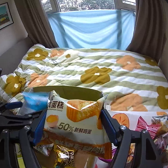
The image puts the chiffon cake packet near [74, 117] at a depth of 0.09 meters.
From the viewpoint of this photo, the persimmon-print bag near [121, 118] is 0.27 meters away.
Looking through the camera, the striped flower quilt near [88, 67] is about 0.79 meters away.
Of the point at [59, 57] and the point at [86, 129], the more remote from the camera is the point at [59, 57].
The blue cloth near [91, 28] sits 1.04 meters from the camera.
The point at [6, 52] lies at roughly 0.68 meters from the camera.
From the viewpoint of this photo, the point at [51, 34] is 1.06 meters away.
